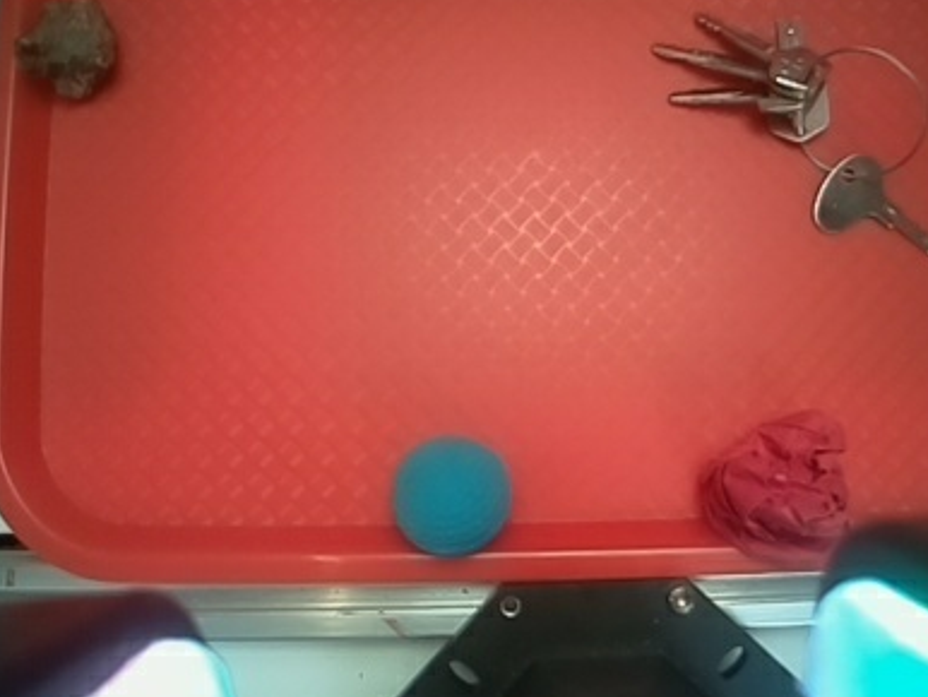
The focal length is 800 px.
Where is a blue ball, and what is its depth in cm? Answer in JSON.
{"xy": [453, 498], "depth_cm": 27.0}
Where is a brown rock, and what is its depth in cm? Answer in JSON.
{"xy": [68, 49], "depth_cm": 29.7}
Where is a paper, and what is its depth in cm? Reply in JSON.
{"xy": [777, 484], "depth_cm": 27.7}
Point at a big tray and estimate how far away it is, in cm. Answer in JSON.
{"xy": [520, 179], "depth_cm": 30.9}
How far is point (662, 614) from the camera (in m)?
0.271
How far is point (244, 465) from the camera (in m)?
0.297
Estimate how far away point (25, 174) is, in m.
0.298
